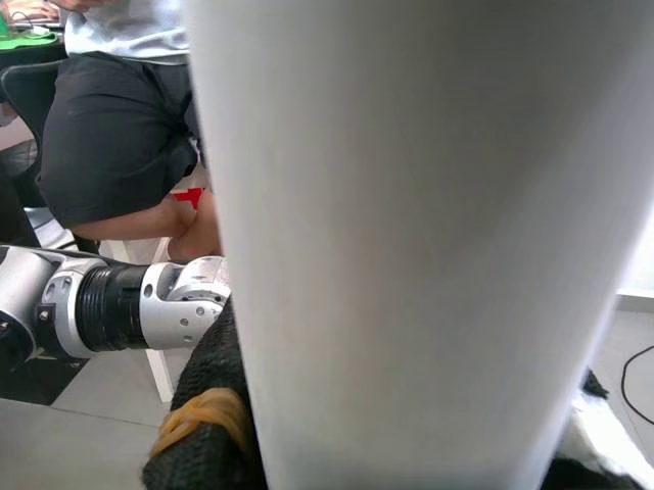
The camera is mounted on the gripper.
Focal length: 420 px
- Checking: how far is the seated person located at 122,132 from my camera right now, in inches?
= 27.5
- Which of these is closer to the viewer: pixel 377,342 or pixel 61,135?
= pixel 377,342
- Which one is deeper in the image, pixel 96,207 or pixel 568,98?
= pixel 96,207
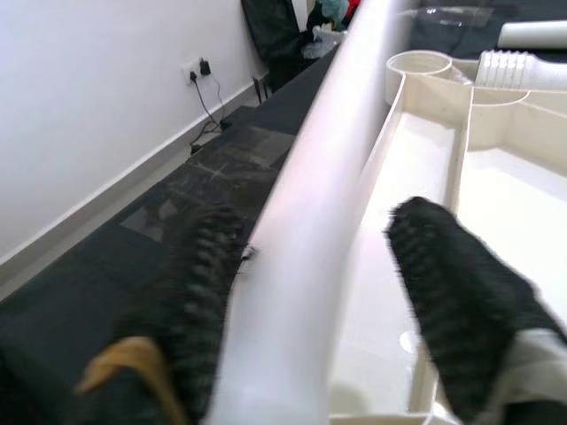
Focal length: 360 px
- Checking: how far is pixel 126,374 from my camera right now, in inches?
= 2.4
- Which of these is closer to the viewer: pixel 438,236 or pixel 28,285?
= pixel 438,236
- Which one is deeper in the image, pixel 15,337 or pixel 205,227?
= pixel 15,337
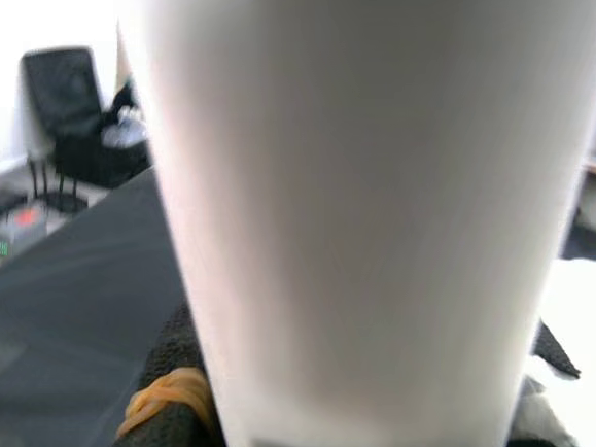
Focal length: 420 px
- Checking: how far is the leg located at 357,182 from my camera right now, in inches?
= 1.8
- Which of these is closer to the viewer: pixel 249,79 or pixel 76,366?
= pixel 249,79
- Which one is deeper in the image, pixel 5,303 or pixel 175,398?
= pixel 5,303
